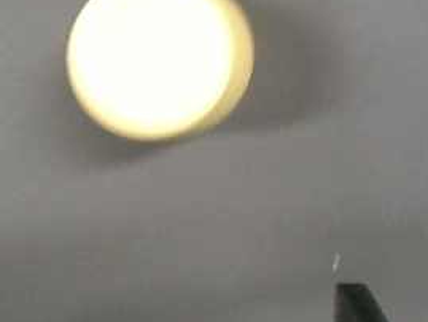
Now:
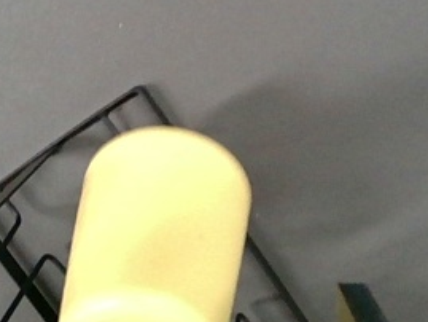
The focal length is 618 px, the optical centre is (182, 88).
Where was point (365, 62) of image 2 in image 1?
out of view
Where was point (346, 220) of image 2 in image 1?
out of view
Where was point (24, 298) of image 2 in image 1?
out of view
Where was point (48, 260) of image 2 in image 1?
out of view
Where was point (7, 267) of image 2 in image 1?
out of view
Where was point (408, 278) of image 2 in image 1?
out of view
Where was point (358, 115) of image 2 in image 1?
out of view
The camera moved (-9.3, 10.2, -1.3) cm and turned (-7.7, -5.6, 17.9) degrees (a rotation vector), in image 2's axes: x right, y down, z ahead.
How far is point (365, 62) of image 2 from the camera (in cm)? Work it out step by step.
Match in image 1: out of view, so can't triangulate
Depth ≈ 33.4 cm
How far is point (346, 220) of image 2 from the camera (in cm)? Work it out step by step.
Match in image 1: out of view, so can't triangulate
Depth ≈ 35.2 cm
